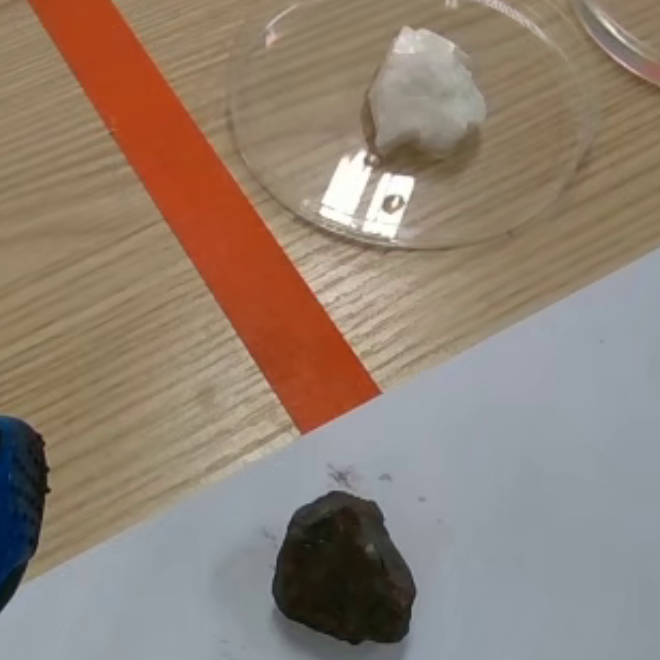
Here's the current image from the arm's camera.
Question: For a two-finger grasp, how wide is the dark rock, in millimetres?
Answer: 25

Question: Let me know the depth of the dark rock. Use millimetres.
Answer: 148

